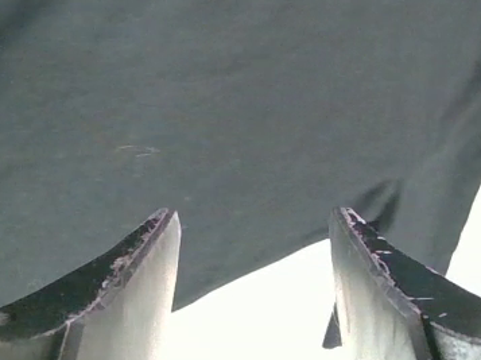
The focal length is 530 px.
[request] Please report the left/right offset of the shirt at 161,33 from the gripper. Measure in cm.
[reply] 3.6 cm left.
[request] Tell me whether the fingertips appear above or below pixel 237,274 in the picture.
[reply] Above.
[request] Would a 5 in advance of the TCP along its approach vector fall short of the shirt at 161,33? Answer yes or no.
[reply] No.
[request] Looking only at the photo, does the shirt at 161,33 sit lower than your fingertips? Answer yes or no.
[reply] No.
